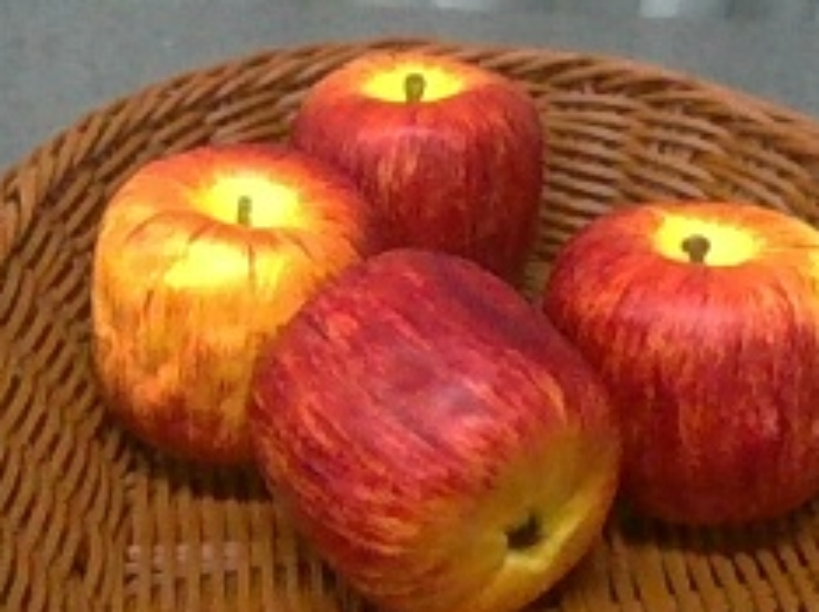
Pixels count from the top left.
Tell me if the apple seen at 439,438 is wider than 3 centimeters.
yep

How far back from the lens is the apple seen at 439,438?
25.4 centimeters

